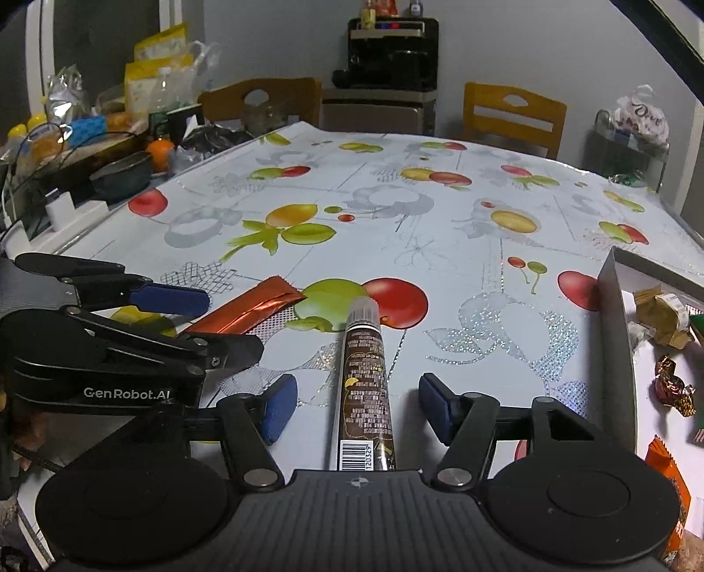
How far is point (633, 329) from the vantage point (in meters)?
0.178

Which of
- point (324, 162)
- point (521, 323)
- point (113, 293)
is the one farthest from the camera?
point (324, 162)

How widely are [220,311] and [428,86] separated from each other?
4.551ft

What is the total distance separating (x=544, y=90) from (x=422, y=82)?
545mm

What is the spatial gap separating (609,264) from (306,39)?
169.7cm

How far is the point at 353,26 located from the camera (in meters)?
1.075

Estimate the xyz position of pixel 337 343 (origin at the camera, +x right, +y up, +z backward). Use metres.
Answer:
(-0.013, -0.026, -0.199)

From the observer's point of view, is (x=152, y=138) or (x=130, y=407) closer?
(x=130, y=407)

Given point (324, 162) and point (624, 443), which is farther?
point (324, 162)

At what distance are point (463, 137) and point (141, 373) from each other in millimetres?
1381

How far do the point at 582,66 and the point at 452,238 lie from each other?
1.392 meters

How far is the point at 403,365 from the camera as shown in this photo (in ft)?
0.603

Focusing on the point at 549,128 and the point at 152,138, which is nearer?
the point at 152,138

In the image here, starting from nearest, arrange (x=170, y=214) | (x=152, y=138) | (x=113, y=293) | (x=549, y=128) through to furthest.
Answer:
(x=113, y=293) → (x=170, y=214) → (x=152, y=138) → (x=549, y=128)

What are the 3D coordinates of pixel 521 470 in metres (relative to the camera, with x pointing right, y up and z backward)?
(0.033, -0.034, -0.054)

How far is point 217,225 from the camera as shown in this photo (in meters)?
0.332

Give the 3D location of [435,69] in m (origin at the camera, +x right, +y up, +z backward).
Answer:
(0.324, 0.988, -1.117)

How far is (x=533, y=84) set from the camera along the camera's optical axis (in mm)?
1029

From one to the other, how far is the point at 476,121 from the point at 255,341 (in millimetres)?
1322

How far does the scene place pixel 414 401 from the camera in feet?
0.531

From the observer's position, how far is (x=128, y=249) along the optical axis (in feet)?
0.968

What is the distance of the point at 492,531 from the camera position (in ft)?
0.132

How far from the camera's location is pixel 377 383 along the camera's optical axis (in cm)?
14.0
